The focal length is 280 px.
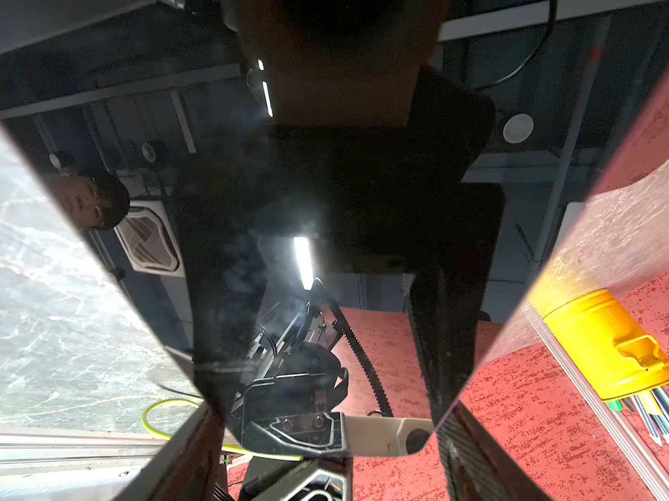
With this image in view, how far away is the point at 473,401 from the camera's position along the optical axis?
707 millimetres

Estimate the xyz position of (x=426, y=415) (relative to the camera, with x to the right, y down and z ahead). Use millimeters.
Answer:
(28, 47, 86)

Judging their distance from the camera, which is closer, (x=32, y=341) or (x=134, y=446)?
(x=32, y=341)

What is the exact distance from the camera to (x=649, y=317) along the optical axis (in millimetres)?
509

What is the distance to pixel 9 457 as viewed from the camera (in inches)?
7.63

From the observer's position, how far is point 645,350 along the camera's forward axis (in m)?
0.356

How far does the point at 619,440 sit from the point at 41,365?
3.202ft

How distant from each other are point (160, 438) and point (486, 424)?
0.703 metres

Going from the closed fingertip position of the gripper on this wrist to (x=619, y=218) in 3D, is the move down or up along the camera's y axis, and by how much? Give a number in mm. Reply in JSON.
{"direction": "up", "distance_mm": 72}

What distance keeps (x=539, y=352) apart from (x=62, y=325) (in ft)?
3.086

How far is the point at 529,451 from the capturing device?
0.647 meters

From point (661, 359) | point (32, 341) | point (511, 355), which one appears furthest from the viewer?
point (511, 355)

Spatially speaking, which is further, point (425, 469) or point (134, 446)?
point (425, 469)

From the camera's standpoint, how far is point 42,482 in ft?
0.850

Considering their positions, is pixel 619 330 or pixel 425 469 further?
pixel 425 469

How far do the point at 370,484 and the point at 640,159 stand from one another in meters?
0.750

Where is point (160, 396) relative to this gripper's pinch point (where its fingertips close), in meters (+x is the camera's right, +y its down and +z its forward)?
(-0.121, 0.047, 0.101)

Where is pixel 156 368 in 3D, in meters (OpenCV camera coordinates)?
(-0.104, 0.064, 0.161)

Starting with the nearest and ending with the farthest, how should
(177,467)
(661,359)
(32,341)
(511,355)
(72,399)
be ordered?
(177,467)
(32,341)
(72,399)
(661,359)
(511,355)

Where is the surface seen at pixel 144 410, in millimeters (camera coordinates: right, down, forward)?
(-142, 112, 207)

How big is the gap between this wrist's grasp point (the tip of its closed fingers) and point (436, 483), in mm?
729

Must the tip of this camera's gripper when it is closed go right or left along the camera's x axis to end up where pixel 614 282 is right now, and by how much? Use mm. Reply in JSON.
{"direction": "right", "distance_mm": 394}

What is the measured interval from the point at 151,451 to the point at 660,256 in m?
0.636

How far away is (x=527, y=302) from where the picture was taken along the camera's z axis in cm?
33.3

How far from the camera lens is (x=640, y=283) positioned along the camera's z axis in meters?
0.471

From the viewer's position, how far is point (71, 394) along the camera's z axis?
153mm

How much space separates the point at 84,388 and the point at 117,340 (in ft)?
0.183
